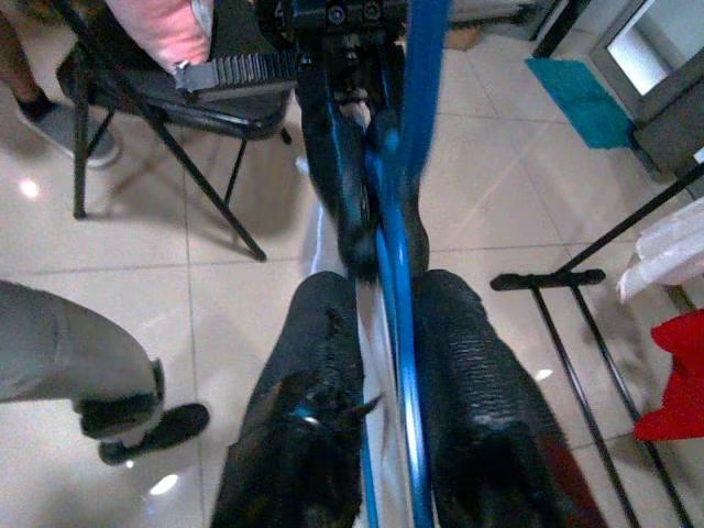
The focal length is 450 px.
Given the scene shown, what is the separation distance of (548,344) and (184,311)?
2.746ft

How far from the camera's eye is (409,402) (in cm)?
7.0

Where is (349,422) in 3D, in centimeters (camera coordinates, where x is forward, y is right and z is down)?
(6.1, -0.1, 2.3)

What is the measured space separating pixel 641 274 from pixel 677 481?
0.49 m

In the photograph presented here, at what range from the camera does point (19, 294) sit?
35.7cm

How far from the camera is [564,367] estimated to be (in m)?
1.03

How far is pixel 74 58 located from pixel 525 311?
1.05m

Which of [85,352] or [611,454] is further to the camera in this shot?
[611,454]

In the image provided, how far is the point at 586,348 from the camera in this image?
3.544 feet

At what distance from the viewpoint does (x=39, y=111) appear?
1.06 metres

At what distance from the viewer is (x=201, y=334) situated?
911mm

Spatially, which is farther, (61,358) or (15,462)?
(15,462)

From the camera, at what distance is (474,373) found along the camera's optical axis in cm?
6.1

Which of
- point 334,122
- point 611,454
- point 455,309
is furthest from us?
point 611,454

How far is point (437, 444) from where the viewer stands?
2.38 inches

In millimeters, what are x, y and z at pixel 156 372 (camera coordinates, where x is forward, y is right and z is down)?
(582, -260, 152)

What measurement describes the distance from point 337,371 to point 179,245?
1.02 meters

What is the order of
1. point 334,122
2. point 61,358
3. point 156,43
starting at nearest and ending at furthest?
point 334,122 → point 61,358 → point 156,43

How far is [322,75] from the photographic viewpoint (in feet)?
0.49

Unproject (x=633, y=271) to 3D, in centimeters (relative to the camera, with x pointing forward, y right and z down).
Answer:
(86.0, 54.8, 2.6)

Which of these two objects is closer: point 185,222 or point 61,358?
point 61,358

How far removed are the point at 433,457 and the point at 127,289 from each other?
99.7cm

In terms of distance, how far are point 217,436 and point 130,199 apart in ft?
1.94
